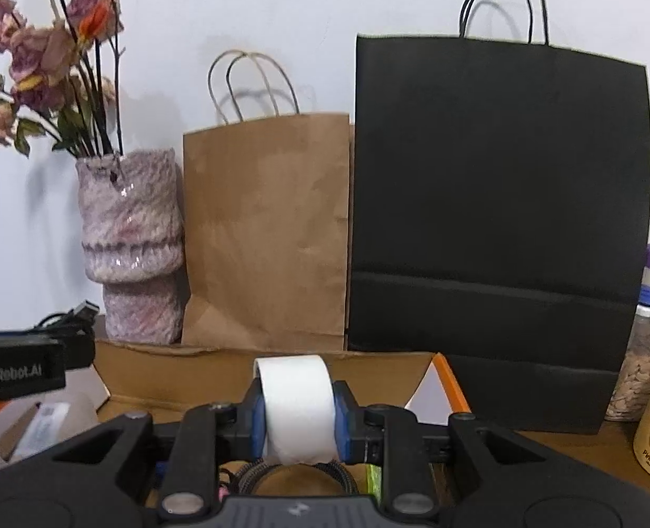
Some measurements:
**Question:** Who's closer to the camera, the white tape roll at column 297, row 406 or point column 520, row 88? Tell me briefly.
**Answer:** Closer: the white tape roll at column 297, row 406

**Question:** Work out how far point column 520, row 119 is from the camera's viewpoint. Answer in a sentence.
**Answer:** It's about 25.8 cm away.

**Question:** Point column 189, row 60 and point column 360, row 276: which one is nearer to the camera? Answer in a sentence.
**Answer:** It looks like point column 360, row 276 is nearer.

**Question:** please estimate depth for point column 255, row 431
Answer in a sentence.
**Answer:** Point column 255, row 431 sits about 9.2 cm away.

